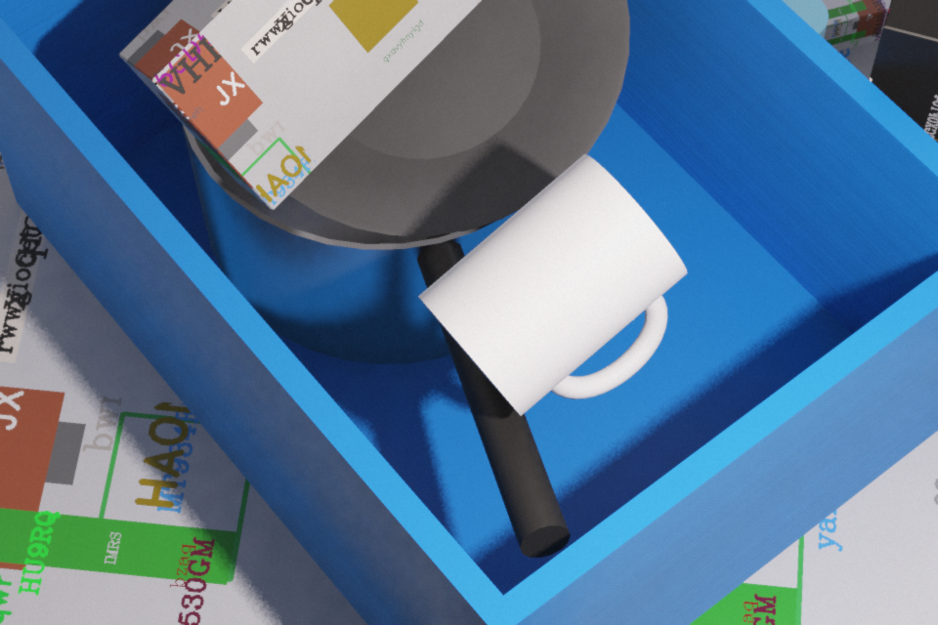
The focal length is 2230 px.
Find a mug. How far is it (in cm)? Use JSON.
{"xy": [560, 289], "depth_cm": 90.9}
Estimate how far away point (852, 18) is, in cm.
120.4
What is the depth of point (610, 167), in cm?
118.4
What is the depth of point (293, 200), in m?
1.169
